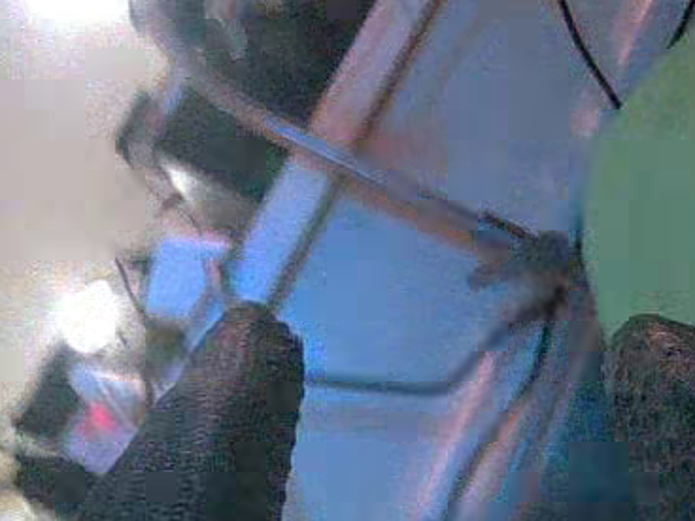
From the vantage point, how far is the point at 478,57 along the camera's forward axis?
0.614 m

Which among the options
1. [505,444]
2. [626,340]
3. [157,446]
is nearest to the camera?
[157,446]

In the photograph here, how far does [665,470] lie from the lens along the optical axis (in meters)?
0.083

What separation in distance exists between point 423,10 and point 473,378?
0.293m

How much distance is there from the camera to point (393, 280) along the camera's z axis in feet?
1.847

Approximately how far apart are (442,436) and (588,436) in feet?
0.391

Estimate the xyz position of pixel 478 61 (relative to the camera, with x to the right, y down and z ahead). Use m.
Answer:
(0.106, -0.159, 0.614)

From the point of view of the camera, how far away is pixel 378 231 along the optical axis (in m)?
0.571

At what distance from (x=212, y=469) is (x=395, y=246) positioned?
1.644 feet

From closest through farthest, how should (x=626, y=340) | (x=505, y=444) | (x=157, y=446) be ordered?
(x=157, y=446) < (x=626, y=340) < (x=505, y=444)

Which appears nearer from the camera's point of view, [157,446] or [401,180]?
[157,446]

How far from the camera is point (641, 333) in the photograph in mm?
93

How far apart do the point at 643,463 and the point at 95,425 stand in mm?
575

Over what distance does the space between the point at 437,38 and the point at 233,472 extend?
1.914 feet

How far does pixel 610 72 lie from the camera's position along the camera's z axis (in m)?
0.615

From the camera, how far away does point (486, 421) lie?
1.774ft

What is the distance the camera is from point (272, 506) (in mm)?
83

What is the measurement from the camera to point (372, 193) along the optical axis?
57.6cm

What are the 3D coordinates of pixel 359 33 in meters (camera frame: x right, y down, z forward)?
(0.011, -0.173, 0.593)

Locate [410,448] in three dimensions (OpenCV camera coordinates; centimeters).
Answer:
(4.6, 13.6, 54.4)

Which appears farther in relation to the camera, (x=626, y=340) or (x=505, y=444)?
(x=505, y=444)

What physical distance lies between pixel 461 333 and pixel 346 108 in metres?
0.191

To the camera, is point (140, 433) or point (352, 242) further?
point (352, 242)
